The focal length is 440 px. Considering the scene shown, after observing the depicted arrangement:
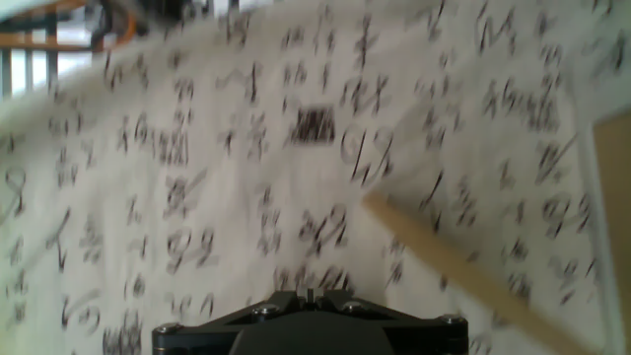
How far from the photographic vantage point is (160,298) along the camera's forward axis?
0.326 meters

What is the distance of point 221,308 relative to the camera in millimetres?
322

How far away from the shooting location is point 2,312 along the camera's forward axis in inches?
12.93
